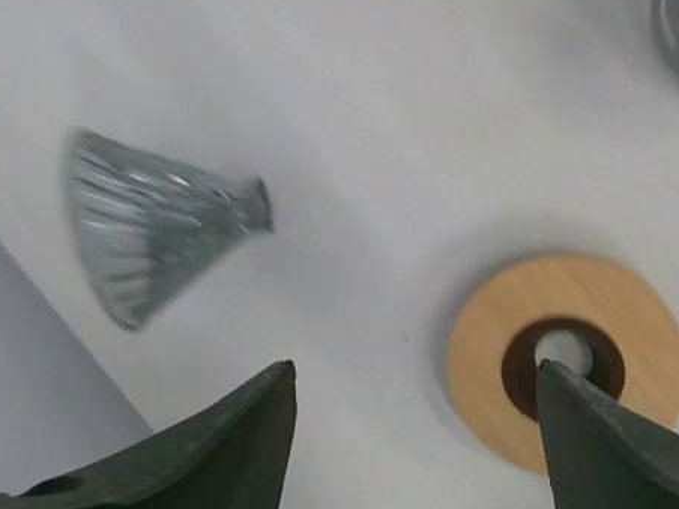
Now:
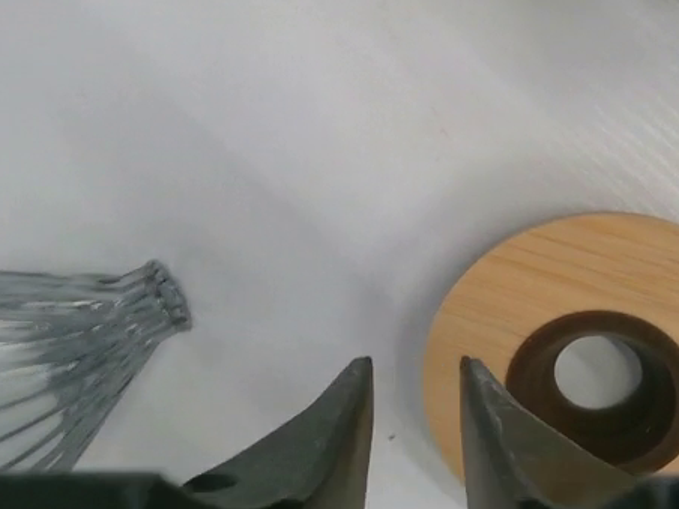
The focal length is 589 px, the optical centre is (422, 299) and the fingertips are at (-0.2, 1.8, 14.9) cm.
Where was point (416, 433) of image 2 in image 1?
[426, 354]
